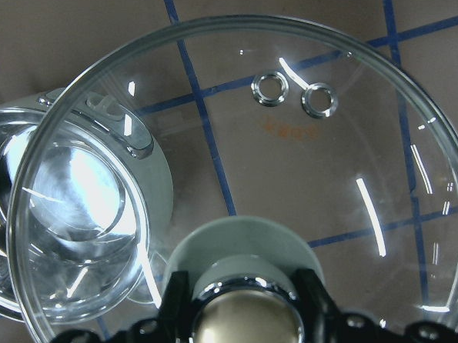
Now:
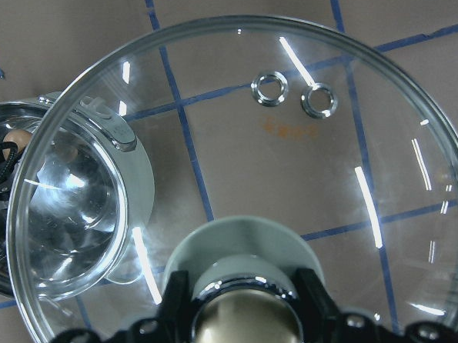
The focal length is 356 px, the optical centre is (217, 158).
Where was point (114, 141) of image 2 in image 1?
[129, 148]
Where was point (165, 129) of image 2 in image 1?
[183, 124]
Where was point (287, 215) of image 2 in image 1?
[319, 215]
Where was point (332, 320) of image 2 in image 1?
on the gripper
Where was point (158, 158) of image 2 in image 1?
[175, 157]
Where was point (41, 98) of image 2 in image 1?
[42, 100]
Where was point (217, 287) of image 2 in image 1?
moved
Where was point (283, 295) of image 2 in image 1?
moved
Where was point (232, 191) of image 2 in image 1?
[259, 191]
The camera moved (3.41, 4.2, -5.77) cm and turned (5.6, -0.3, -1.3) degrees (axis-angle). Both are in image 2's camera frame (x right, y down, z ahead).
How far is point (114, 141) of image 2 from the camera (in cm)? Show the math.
In image 1: (129, 148)
Lens distortion: small
Corrected for the turn = (129, 148) rotated by (-5.6, 0.3, 1.3) degrees = (131, 181)
Disparity in y = 181 - 141 = 40 px
Pixels from centre = 181 - 158 = 23 px
Depth = (focal length * move down - pixels from centre * move ahead) / disparity = (356 * 4.2 - 23 * (-5.77)) / 40 = (1495.2 - (-132.71)) / 40 = 1627.91 / 40 = 40.7 cm
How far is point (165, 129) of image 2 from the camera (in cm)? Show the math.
In image 1: (183, 124)
Lens distortion: small
Corrected for the turn = (183, 124) rotated by (-5.6, 0.3, 1.3) degrees = (185, 158)
Disparity in y = 158 - 129 = 29 px
Pixels from centre = 158 - 158 = 0 px
Depth = (focal length * move down - pixels from centre * move ahead) / disparity = (356 * 4.2 - 0 * (-5.77)) / 29 = (1495.2 - 0) / 29 = 1495.2 / 29 = 51.6 cm
